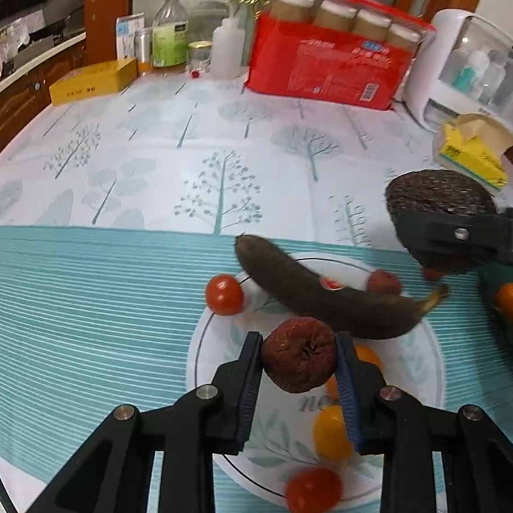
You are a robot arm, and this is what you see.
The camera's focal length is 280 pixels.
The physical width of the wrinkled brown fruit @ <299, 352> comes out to 3 cm.
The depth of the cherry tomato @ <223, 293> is 18 cm.
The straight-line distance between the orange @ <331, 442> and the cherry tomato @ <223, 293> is 12 cm.
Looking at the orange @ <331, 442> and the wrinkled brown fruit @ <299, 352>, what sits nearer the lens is the wrinkled brown fruit.
